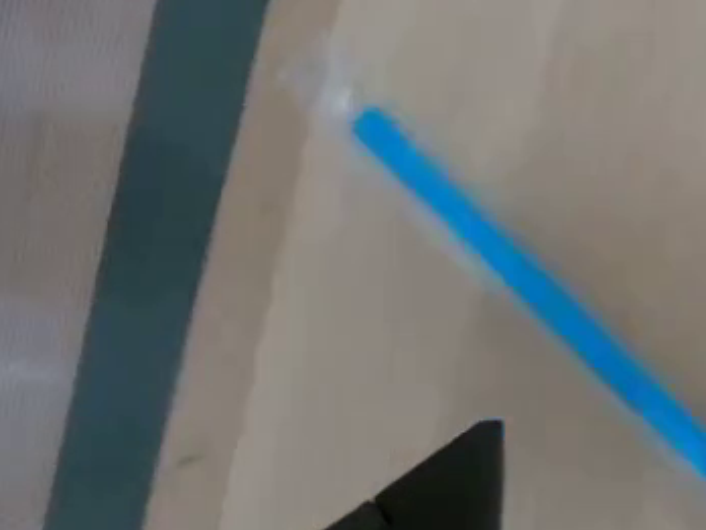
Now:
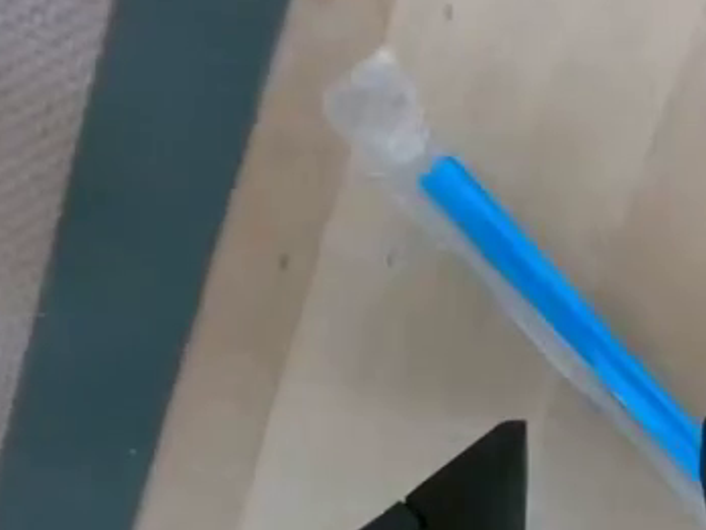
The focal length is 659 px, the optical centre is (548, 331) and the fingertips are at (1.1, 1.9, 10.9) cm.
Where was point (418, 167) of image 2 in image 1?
[350, 116]
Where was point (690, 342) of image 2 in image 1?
[586, 254]
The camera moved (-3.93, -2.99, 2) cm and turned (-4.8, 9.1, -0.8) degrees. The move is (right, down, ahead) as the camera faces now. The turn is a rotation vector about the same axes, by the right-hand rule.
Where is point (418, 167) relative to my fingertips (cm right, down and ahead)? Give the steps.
In image 1: (350, 116)
Lens distortion: small
Corrected for the turn = (350, 116) rotated by (4.8, -9.1, 0.8) degrees = (224, 33)
Parallax in x = 224 - 418 = -194 px
Pixels from centre = 224 - 548 = -324 px
Depth = (focal length * move right - pixels from centre * move ahead) / parallax = (659 * (-3.93) - (-324) * 2) / (-194) = (-2589.87 - (-648)) / (-194) = -1941.87 / (-194) = 10.0 cm
Right of the camera = (x - centre x) * depth / focal length = (418 - 548) * 10.0 / 659 = -2.0 cm
Down from the camera = (y - centre y) * depth / focal length = (167 - 331) * 10.0 / 659 = -2.5 cm
From the fingertips = (right, down, depth) - fingertips = (-2.0, -2.5, 10.0) - (1.1, 1.9, 10.9) = (-3.1, -4.4, -0.9) cm
Between the fingers? no
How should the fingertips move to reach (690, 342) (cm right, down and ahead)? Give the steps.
In image 1: (586, 254)
Lens distortion: small
Corrected for the turn = (586, 254) rotated by (4.8, -9.1, 0.8) degrees = (482, 197)
Parallax in x = 482 - 690 = -208 px
Pixels from centre = 482 - 548 = -66 px
Depth = (focal length * move right - pixels from centre * move ahead) / parallax = (659 * (-3.93) - (-66) * 2) / (-208) = (-2589.87 - (-132)) / (-208) = -2457.87 / (-208) = 11.8 cm
Right of the camera = (x - centre x) * depth / focal length = (690 - 548) * 11.8 / 659 = 2.5 cm
Down from the camera = (y - centre y) * depth / focal length = (342 - 331) * 11.8 / 659 = 0.2 cm
From the fingertips = (right, down, depth) - fingertips = (2.5, 0.2, 11.8) - (1.1, 1.9, 10.9) = (1.4, -1.7, 0.9) cm
Between the fingers? maybe
